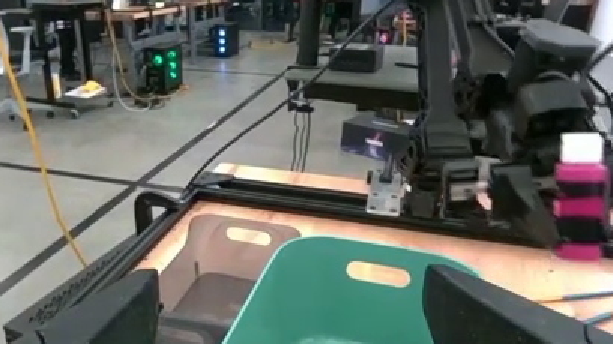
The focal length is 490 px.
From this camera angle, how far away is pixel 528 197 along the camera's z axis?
441 mm

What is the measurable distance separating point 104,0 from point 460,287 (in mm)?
4621

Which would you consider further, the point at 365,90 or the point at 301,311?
the point at 365,90

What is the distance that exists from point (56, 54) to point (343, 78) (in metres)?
4.098

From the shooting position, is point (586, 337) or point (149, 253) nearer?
point (586, 337)

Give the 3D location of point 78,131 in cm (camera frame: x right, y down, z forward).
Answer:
(-182.1, -32.9, 371.0)

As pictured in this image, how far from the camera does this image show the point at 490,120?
554 mm

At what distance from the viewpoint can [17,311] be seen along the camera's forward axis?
171.4cm

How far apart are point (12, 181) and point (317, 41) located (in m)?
2.446

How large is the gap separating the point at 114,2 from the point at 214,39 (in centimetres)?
178.8

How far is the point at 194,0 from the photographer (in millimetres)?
5369

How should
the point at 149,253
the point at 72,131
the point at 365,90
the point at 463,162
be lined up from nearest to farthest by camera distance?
the point at 463,162
the point at 149,253
the point at 365,90
the point at 72,131

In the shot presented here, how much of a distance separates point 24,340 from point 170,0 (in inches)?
221.15

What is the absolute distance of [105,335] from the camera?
0.072 m

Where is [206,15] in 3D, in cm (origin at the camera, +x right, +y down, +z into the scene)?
(-129.3, -200.0, 622.1)

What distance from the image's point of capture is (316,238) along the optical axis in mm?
480

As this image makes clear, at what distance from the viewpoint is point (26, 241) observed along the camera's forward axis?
85.62 inches

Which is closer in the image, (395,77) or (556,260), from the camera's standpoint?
(556,260)

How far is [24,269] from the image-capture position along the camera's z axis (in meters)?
1.966

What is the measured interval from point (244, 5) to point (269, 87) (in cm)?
150.3

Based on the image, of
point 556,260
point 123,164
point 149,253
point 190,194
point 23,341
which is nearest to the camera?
point 23,341

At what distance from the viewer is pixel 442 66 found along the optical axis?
0.727 metres

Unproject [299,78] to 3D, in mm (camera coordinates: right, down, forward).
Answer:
(-20, -220, 1177)
